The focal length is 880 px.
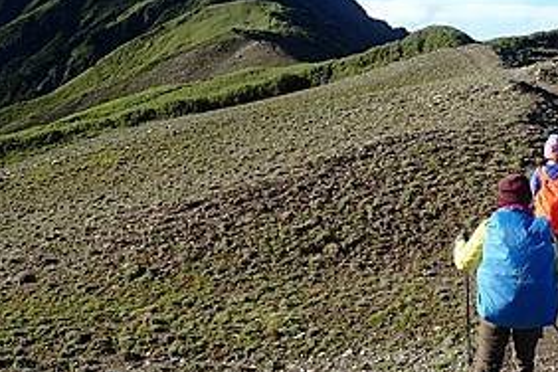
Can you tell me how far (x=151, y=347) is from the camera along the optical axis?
952 inches

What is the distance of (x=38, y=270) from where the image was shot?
32.0 metres

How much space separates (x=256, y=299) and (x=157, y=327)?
9.97 feet

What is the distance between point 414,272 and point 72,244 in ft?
46.3

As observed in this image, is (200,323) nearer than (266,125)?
Yes

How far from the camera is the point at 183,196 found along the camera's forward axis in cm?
3608

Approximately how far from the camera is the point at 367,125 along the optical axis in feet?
138

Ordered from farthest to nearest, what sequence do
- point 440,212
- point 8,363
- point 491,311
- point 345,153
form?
point 345,153
point 440,212
point 8,363
point 491,311

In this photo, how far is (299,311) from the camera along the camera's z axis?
24.8m

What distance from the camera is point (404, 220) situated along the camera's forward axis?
29766 mm

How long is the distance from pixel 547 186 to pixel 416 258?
10.8m

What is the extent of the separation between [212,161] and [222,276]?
14.0 meters

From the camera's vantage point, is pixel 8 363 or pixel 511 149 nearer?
pixel 8 363

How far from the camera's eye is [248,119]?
5097 cm

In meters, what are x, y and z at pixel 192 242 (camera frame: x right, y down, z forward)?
(-3.04, 1.98, 31.09)

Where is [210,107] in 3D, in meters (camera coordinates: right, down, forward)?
(-5.40, -6.18, 69.07)

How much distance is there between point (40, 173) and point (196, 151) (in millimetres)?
9005

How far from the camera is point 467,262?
1270cm

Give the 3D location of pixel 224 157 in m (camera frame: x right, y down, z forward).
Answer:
(-2.61, -1.38, 42.03)

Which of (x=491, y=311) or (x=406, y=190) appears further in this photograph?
(x=406, y=190)

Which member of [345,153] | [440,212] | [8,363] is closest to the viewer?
[8,363]

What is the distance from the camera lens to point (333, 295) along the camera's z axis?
84.1 ft

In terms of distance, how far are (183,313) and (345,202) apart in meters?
8.38
